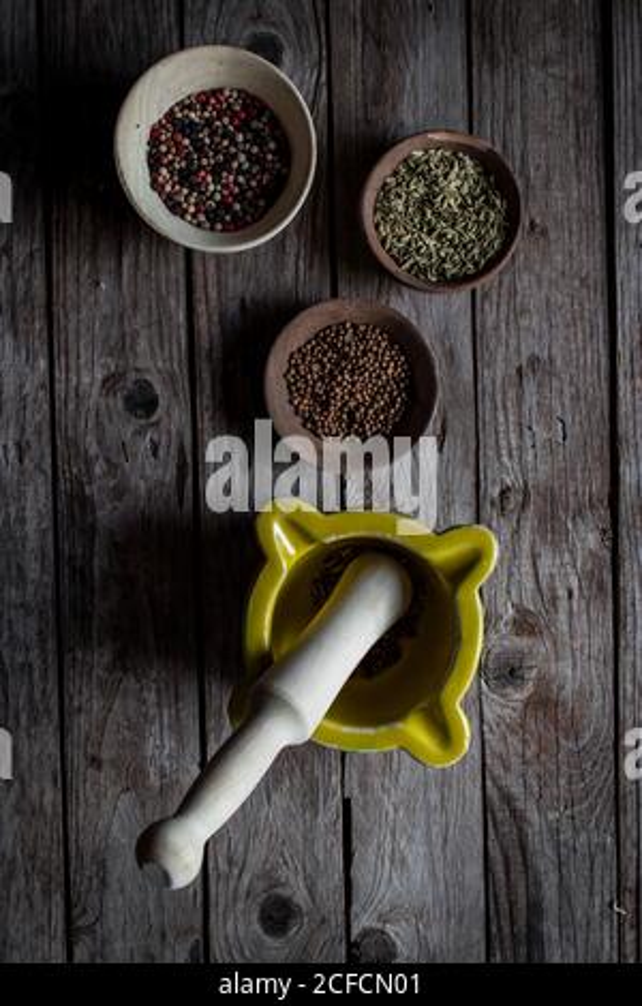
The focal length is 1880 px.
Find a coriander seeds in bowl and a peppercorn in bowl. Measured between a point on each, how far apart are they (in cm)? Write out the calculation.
Coriander seeds in bowl: pixel (349, 382), depth ~ 100.1 cm
Peppercorn in bowl: pixel (215, 148), depth ~ 99.9 cm
Gap in the image plane ~ 14.3 cm
Depth gap = 100.1 - 99.9 = 0.2 cm
Straight-line distance = sqrt(gap in the image plane**2 + depth gap**2) = sqrt(14.3**2 + 0.2**2) = 14.3 cm
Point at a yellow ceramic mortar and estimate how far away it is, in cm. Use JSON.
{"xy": [424, 653], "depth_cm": 97.1}
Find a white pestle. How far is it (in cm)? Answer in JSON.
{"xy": [283, 711], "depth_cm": 85.9}
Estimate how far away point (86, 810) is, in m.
1.03
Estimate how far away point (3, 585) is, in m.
1.03
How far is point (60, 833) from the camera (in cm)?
103.6
